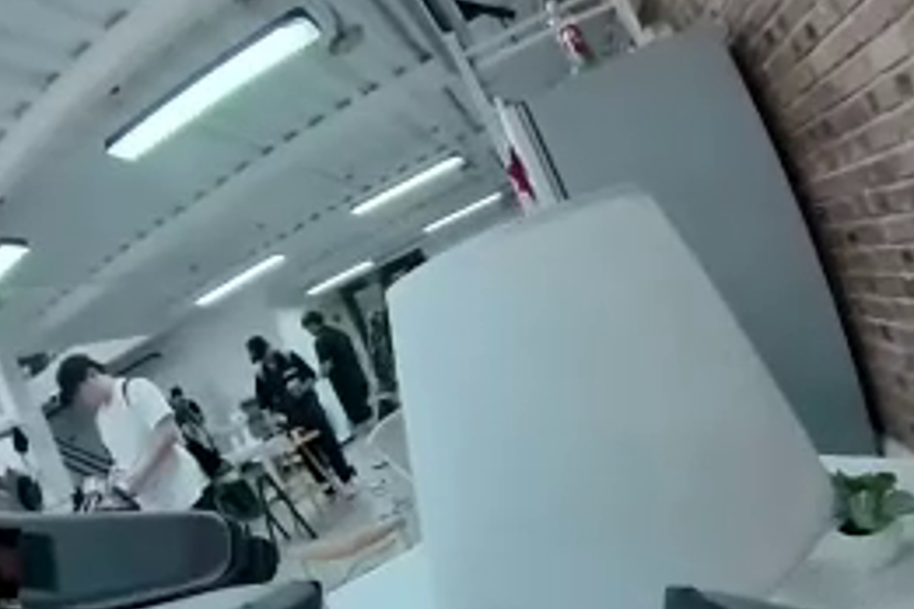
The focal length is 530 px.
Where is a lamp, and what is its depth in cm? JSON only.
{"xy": [593, 439], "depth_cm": 18.8}
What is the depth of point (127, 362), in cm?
441.2
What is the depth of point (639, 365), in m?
0.192
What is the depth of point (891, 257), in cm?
90.1
